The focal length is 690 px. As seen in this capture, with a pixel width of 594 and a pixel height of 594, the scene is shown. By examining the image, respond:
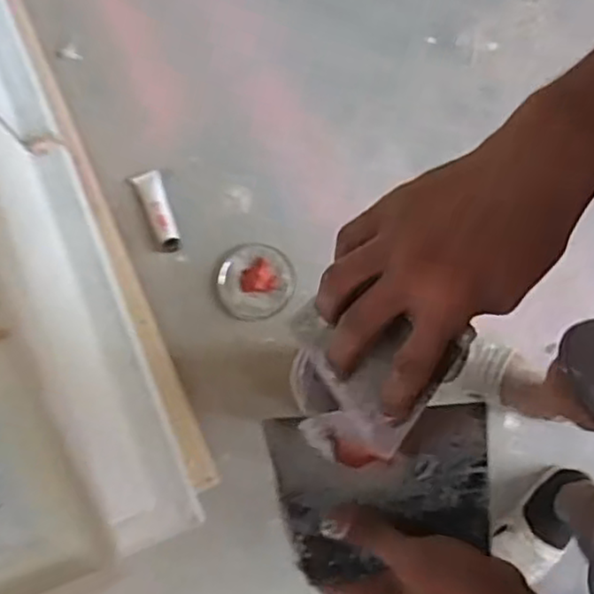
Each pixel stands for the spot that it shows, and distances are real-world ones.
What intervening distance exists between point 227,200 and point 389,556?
3.531ft

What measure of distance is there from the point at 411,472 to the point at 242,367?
2.931ft

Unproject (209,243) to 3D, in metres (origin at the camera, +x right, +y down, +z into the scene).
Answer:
(-0.174, -0.107, 1.373)

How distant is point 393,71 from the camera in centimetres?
144.3

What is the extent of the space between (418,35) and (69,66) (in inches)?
29.43

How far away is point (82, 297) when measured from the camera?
3.291ft

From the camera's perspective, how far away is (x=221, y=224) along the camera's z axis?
138.0 cm

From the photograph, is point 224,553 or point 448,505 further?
point 224,553

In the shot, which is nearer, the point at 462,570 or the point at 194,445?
the point at 462,570

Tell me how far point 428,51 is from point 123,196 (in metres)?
0.71

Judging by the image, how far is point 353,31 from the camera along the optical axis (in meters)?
1.46

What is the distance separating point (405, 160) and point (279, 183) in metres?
0.25

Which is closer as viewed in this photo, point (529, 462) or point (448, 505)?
point (448, 505)

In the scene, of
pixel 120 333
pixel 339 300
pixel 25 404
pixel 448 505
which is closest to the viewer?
pixel 339 300

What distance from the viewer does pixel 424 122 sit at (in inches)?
55.04

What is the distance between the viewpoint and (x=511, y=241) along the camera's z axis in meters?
0.37

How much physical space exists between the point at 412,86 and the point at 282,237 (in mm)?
420

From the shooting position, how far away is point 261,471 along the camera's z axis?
1312 millimetres

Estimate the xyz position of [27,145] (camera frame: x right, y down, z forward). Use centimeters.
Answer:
(-39.7, -22.3, 102.4)

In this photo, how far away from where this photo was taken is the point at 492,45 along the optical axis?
4.814ft

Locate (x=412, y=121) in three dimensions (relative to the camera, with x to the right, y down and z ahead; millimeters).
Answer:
(236, -356, 1400)

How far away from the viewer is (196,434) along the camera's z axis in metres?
1.22

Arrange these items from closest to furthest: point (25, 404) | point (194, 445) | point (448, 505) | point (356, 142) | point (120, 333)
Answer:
point (448, 505)
point (25, 404)
point (120, 333)
point (194, 445)
point (356, 142)
